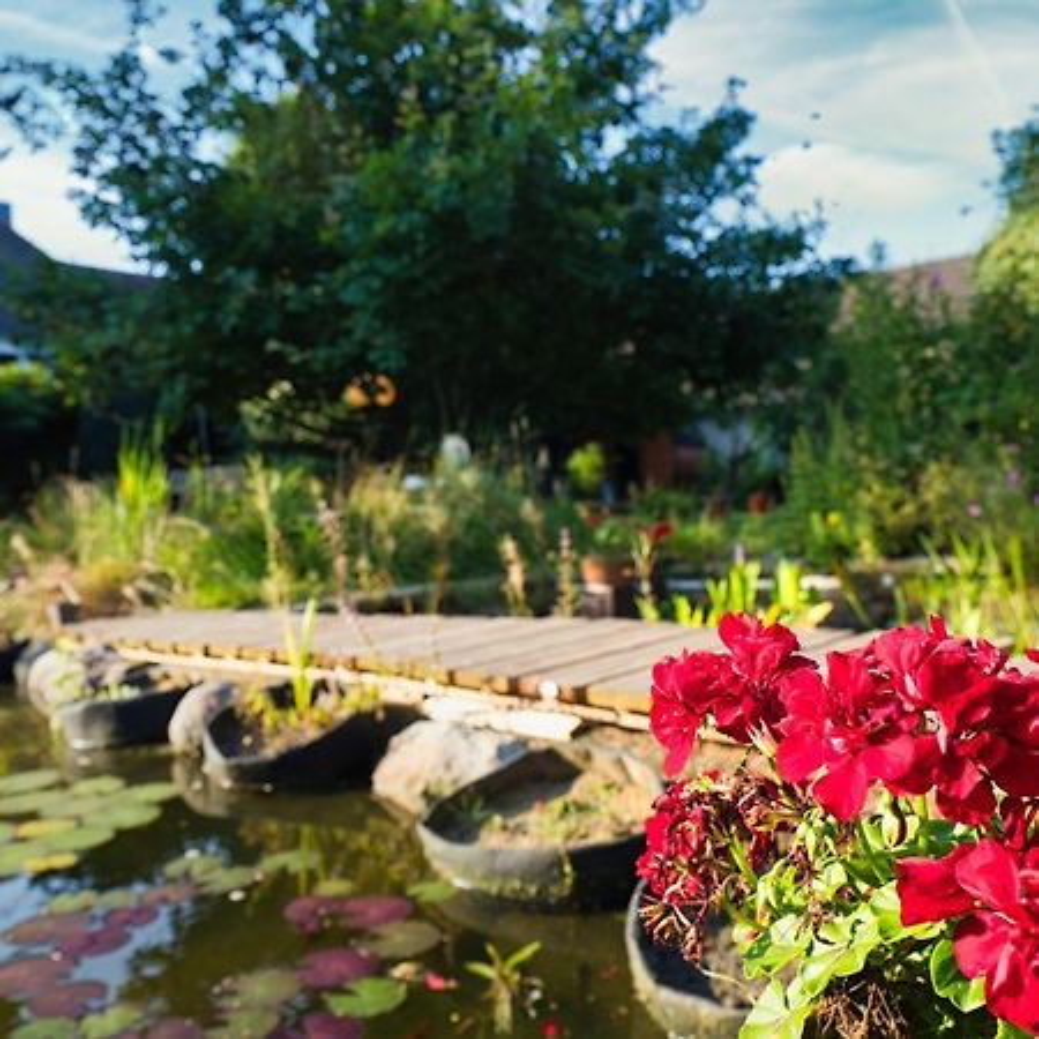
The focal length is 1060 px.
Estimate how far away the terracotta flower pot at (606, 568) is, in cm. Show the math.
Opposite edges: (580, 567), (633, 574)
True size ≈ 29.8 cm
Size in pixels = √((633 − 580)² + (574 − 567)²) = 53 px
Depth = focal length × true size / size in pixels = 1060 × 29.8 / 53 = 596.0 cm
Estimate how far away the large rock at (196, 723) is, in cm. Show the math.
Opposite edges: (220, 680), (175, 754)
True size ≈ 36.3 cm
Size in pixels = √((220 − 175)² + (754 − 680)²) = 87 px
Depth = focal length × true size / size in pixels = 1060 × 36.3 / 87 = 442.3 cm
